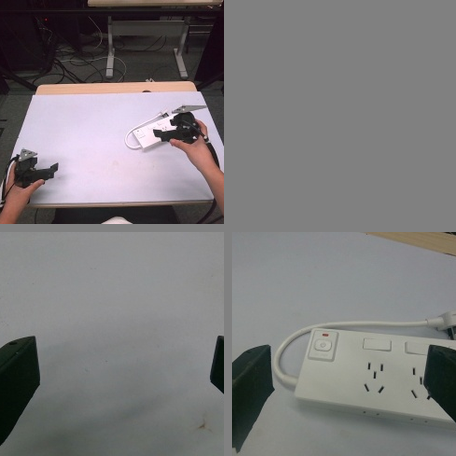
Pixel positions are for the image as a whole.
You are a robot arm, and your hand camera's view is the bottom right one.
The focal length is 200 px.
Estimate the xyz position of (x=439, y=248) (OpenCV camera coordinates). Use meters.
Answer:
(0.160, -0.160, 0.350)

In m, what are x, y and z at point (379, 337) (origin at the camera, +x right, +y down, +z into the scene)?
(0.038, -0.007, 0.226)

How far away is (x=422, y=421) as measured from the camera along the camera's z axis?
191 mm

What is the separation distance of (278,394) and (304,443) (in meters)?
0.058

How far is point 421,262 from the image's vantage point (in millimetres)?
327

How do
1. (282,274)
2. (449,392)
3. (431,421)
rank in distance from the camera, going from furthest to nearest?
(282,274) > (431,421) > (449,392)

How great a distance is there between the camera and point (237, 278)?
0.328 meters

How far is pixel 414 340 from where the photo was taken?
222 mm

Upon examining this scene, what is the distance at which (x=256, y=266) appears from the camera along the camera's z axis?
342 millimetres

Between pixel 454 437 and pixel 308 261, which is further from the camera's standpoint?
pixel 308 261

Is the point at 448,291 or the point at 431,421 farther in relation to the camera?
the point at 448,291

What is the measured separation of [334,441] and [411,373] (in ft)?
0.327

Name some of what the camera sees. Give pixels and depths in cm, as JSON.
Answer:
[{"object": "power strip", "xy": [406, 376], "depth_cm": 20.1}]

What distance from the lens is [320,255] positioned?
1.146 feet

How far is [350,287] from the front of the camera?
30.4cm

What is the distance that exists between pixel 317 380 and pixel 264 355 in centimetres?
12.3

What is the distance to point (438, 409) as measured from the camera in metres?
0.184

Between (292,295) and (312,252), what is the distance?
10.8 centimetres
